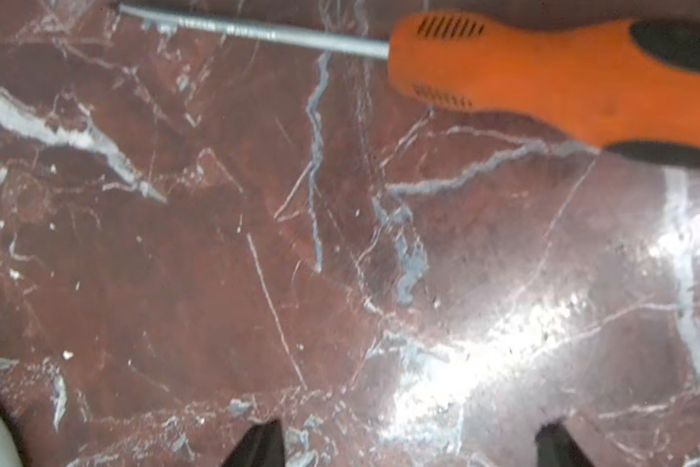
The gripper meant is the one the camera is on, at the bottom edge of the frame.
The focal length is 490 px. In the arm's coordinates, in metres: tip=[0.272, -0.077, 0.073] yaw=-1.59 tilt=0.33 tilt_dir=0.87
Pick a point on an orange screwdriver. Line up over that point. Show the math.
Orange screwdriver: pixel (689, 94)
Going straight down, the gripper lands at: (457, 288)
Gap right in the image ≈ 0.049 m
Gap up in the image ≈ 0.064 m
Image right, in the arm's axes = (cos(yaw), sin(yaw)) = (cos(-1.59), sin(-1.59)) = (-0.019, -1.000)
Image up, in the arm's axes = (-sin(yaw), cos(yaw)) = (1.000, -0.019)
Move = gap right × image right + gap up × image up = 0.049 × (-0.019, -1.000) + 0.064 × (1.000, -0.019) = (0.063, -0.050) m
Goal = tip + move = (0.272, -0.077) + (0.063, -0.050) = (0.335, -0.127) m
Length of the move = √(0.063² + (-0.050)²) = 0.080 m
Already lined up (within 0.02 m)? 0.080 ≥ 0.02, so no
